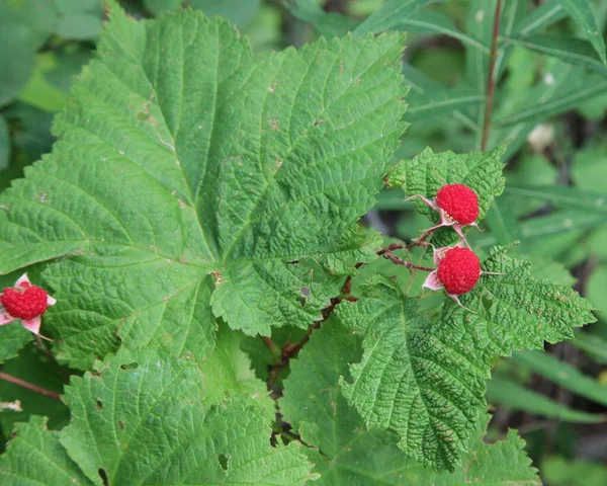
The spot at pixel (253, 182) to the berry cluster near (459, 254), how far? 0.081 metres
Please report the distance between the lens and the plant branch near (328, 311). 0.340 metres
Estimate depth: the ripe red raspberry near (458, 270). 0.300 metres
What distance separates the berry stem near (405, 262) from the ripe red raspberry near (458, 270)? 0.022 metres
